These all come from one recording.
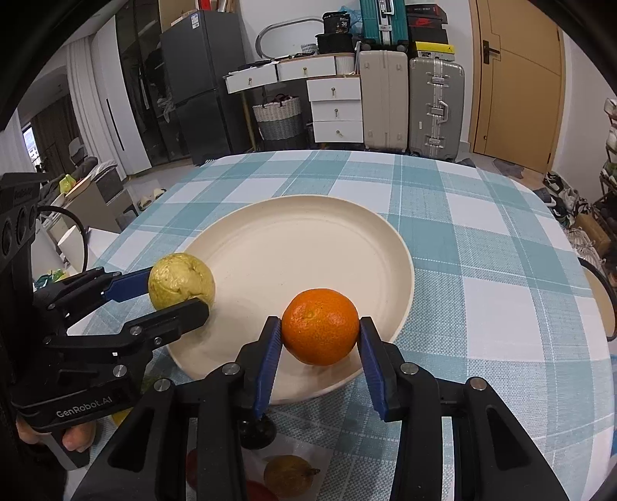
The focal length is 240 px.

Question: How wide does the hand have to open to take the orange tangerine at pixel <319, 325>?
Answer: 3.7 cm.

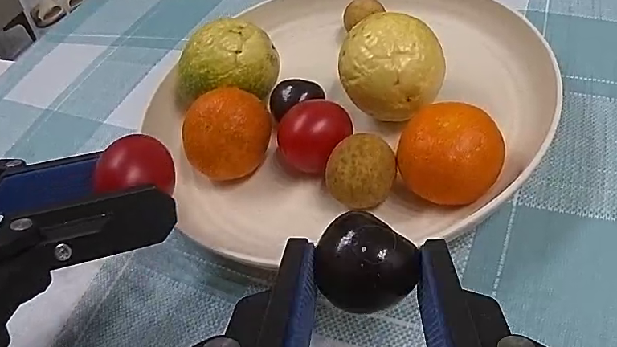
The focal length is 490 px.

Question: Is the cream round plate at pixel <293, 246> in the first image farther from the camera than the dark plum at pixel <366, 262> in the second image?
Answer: Yep.

